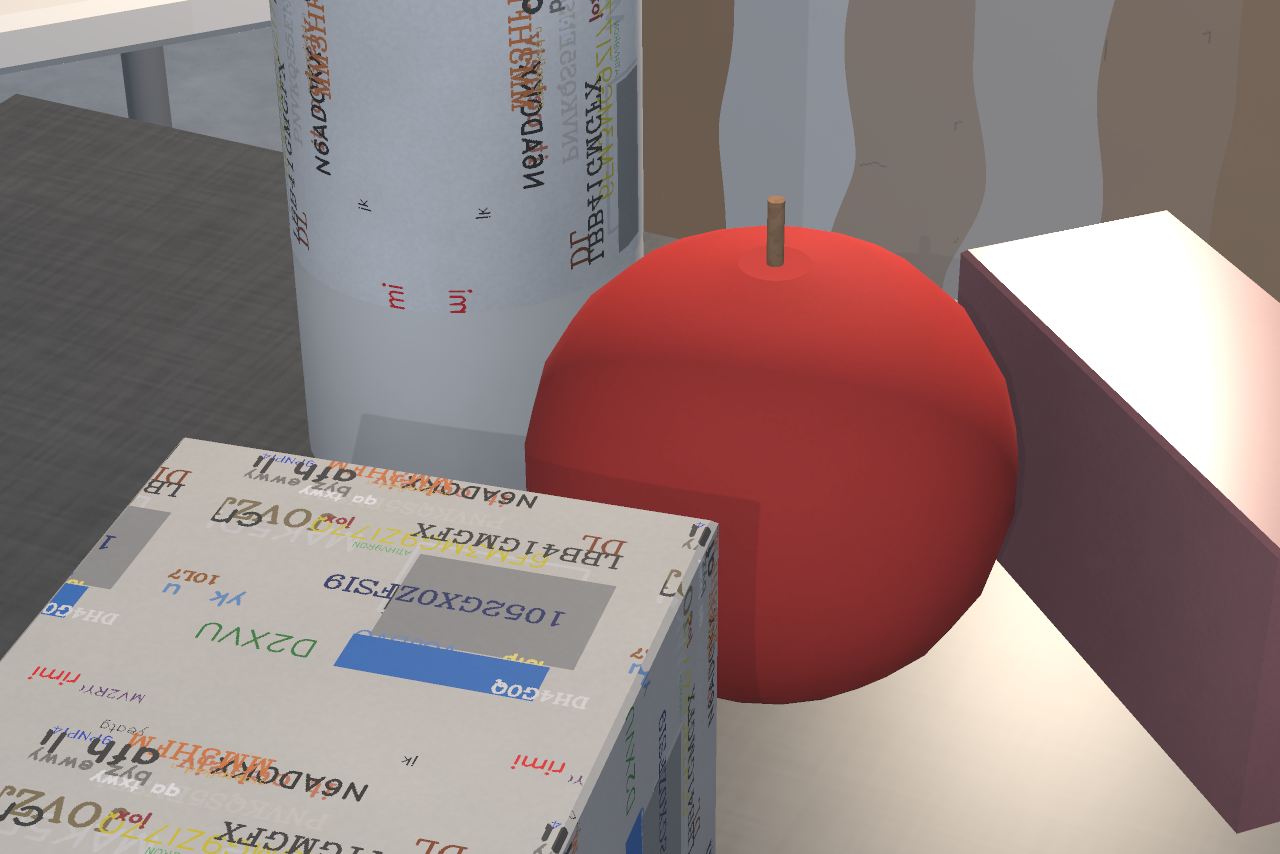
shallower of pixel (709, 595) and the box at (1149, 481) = pixel (709, 595)
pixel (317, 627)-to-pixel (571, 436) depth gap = 0.076m
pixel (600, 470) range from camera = 0.361m
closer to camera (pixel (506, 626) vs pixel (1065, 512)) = pixel (506, 626)
